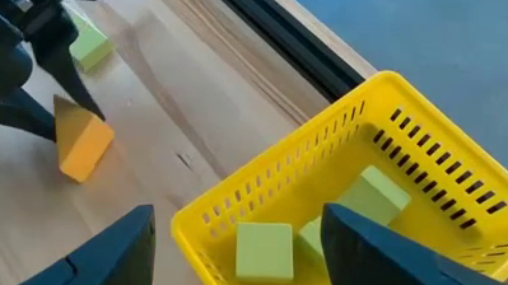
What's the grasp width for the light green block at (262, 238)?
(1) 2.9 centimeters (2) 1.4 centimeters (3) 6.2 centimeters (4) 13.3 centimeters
(1) 2.9 centimeters
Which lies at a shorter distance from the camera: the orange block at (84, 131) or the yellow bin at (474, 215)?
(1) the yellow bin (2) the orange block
(1) the yellow bin
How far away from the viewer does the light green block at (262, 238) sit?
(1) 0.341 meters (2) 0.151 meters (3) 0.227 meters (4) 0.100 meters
(3) 0.227 meters
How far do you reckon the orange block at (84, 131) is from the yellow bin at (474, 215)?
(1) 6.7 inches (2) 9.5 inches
(2) 9.5 inches
